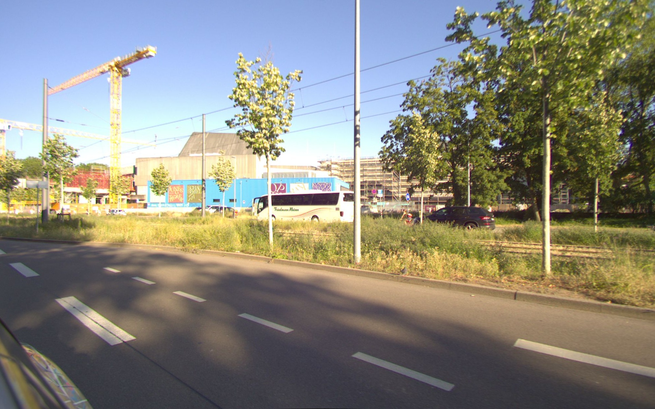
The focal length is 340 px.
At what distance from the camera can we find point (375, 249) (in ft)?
29.4

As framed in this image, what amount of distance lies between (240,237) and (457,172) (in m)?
21.6

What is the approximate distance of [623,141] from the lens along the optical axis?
42.3 ft

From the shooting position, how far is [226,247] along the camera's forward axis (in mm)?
10987

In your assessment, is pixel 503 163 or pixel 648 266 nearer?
pixel 648 266

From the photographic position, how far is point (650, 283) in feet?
15.7

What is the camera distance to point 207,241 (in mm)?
11209

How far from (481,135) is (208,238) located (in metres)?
24.9

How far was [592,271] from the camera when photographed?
6.21m

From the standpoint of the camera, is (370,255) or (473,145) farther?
(473,145)

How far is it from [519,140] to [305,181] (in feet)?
180

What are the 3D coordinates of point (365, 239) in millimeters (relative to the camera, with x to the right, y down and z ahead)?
(1234, 1007, 9673)

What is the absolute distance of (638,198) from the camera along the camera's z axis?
92.3 feet

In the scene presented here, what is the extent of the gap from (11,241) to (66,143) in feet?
23.8

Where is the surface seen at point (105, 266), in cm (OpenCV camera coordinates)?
(-559, 158, 876)

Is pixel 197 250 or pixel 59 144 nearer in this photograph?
pixel 197 250

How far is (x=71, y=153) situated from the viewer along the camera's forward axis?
69.6ft

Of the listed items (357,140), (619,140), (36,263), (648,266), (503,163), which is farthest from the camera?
(503,163)

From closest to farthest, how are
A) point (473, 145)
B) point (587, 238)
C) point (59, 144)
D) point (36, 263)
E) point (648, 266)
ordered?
point (648, 266)
point (36, 263)
point (587, 238)
point (59, 144)
point (473, 145)

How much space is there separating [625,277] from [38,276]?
11.1 m

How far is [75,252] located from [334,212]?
2168 cm

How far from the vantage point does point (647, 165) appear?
1028 inches

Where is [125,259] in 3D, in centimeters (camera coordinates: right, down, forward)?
(-584, 162, 1007)
